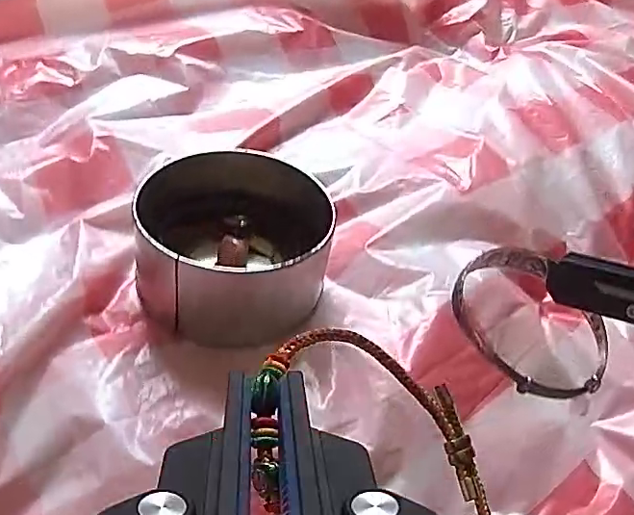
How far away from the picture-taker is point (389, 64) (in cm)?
49.7

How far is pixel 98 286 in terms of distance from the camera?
0.286 m

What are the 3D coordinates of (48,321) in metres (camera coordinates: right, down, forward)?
(-0.125, 0.031, 0.257)

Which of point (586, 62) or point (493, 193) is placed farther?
point (586, 62)

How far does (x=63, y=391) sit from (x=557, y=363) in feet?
0.814

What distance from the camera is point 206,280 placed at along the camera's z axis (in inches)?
10.05

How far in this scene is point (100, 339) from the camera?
269 mm

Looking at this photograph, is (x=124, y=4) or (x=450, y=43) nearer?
(x=124, y=4)

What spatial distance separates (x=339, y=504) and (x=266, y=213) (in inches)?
10.06

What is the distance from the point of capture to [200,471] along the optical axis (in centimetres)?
9.1

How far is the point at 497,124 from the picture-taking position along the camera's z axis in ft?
1.368

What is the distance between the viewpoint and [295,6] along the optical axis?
0.507 meters

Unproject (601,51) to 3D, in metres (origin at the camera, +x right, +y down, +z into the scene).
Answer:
(0.311, -0.216, 0.559)

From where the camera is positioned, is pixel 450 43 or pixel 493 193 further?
pixel 450 43

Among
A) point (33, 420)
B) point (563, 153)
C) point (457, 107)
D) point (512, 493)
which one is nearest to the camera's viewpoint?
point (33, 420)

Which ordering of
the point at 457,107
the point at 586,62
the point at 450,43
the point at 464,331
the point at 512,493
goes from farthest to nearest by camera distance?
the point at 450,43 > the point at 586,62 > the point at 457,107 > the point at 464,331 > the point at 512,493

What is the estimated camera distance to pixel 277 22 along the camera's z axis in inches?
18.87

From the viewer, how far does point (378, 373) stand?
0.272 metres

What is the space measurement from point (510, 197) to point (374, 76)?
178 millimetres

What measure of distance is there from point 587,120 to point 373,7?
23.4cm

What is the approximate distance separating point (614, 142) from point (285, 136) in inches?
10.72

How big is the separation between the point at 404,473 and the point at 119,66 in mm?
331

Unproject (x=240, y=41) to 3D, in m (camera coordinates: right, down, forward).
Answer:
(-0.059, -0.173, 0.452)
